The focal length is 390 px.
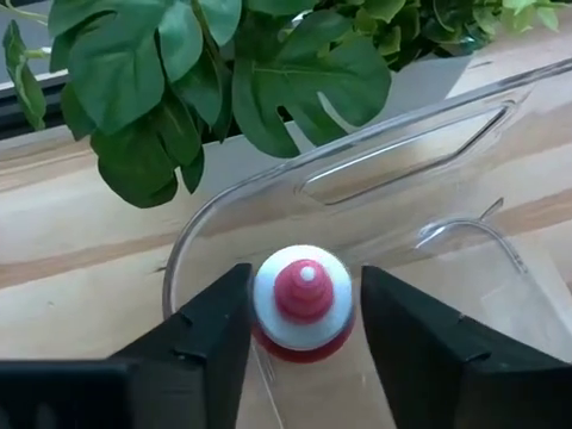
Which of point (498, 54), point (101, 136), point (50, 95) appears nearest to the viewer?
point (101, 136)

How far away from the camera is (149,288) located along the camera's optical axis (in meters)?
0.20

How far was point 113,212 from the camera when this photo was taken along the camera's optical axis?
214mm

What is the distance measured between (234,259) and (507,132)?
0.593ft

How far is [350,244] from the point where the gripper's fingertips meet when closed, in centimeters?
10.3

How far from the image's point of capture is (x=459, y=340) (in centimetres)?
6.7

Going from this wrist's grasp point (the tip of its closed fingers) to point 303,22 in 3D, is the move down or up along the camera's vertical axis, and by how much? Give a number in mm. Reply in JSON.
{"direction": "up", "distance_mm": 77}

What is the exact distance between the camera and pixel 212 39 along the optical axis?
9.8 centimetres

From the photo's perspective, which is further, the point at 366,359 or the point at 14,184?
the point at 14,184

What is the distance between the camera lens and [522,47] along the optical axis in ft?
0.85

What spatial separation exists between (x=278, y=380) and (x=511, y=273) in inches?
5.25

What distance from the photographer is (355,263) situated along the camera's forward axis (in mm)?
205

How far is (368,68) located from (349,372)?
0.453ft

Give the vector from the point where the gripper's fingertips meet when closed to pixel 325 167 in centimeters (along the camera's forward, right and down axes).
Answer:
(0.6, 0.4, -3.4)

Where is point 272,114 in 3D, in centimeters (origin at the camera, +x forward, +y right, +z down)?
(11.5, -0.4, -3.0)

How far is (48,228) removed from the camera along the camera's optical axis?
0.21 metres

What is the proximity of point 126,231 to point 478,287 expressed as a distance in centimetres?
19.0

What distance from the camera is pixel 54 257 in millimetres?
205

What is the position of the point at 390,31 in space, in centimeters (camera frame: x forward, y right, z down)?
(13.9, 3.7, -6.6)

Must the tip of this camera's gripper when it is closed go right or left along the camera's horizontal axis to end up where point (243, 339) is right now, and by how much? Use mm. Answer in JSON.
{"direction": "left", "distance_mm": 18}

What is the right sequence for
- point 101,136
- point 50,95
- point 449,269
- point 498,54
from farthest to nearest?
1. point 498,54
2. point 50,95
3. point 449,269
4. point 101,136

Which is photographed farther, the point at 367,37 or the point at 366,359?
the point at 366,359

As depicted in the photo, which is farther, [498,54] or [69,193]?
[498,54]

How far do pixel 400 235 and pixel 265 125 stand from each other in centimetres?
12.4

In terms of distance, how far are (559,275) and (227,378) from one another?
0.20 meters

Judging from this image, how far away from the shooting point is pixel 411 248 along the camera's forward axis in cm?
20.9

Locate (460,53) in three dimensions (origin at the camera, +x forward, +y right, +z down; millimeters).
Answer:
(162, 73, -67)
